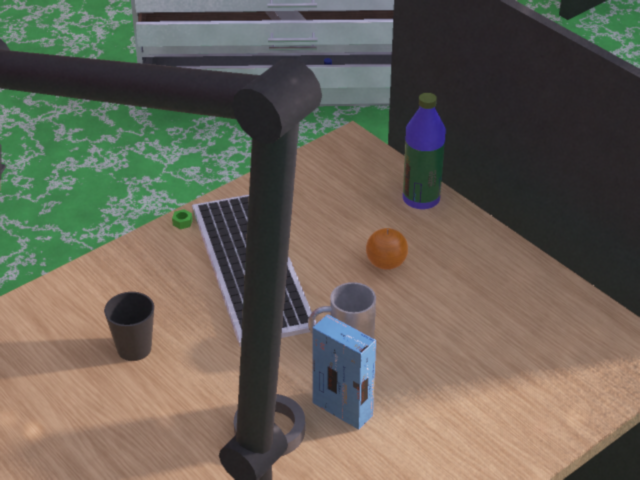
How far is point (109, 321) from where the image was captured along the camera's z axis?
205.0 centimetres

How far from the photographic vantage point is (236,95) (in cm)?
133.6

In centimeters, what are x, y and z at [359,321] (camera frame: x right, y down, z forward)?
(6.1, 12.6, 206.5)

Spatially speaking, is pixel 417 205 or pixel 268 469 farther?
pixel 417 205

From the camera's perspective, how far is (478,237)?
2334 millimetres

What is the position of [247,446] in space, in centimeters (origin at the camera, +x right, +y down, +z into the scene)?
(-9.3, 26.6, 171.8)

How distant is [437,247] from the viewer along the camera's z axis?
2314mm

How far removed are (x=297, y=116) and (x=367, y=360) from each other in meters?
0.659

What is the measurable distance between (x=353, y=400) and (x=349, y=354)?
92mm

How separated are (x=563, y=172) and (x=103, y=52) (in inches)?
78.84

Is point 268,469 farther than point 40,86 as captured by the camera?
Yes

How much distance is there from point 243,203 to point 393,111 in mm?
447

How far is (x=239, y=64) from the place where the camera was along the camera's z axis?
3743mm

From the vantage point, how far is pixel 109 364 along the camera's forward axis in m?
2.102

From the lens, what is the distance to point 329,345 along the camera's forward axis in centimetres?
193.0

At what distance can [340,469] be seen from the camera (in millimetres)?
1943

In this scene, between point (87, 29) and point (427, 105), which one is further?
point (87, 29)
